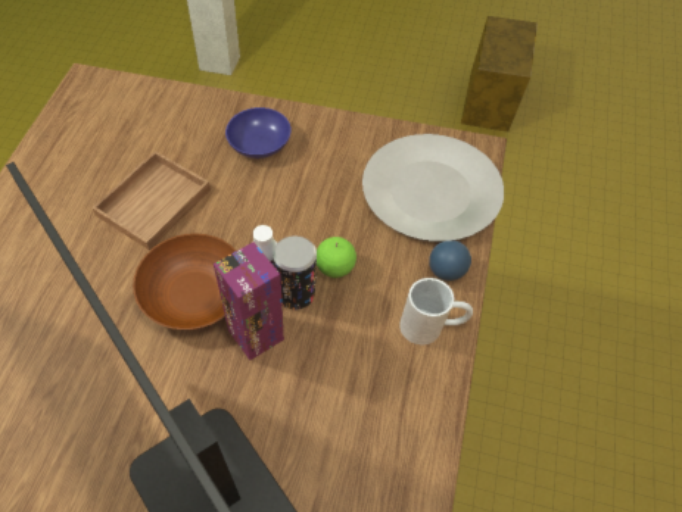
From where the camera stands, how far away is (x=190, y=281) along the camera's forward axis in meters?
0.986

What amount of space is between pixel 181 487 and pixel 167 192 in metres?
0.553

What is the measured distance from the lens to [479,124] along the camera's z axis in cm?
250.8

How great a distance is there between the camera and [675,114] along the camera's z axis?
2.610 metres

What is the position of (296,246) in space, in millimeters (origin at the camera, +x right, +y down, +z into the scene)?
(-68, -14, 895)

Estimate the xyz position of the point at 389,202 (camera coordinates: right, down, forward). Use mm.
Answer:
(85, -95, 1102)

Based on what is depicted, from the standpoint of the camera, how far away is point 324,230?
3.503 feet

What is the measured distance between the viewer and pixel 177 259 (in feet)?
3.270

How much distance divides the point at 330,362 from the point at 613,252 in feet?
5.273

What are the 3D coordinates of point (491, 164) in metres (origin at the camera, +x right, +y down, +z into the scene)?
(0.272, -0.166, 1.148)

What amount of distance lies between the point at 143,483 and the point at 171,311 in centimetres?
28.4

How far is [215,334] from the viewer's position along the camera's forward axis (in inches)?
36.85

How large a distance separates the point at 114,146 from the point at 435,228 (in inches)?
25.35

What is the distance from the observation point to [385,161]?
1.150 m

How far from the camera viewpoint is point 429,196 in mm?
1119

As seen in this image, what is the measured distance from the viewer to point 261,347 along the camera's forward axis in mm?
905

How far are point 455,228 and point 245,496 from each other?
577 mm
